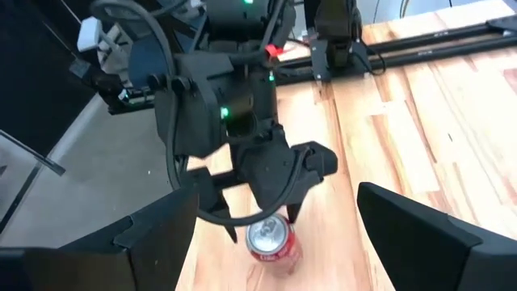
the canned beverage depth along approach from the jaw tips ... 16 centimeters
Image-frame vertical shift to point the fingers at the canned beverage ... down
